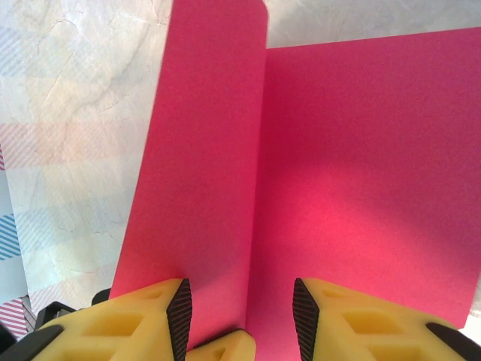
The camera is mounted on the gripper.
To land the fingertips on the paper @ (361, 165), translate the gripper 45 millimeters right, 29 millimeters up and 34 millimeters forward.
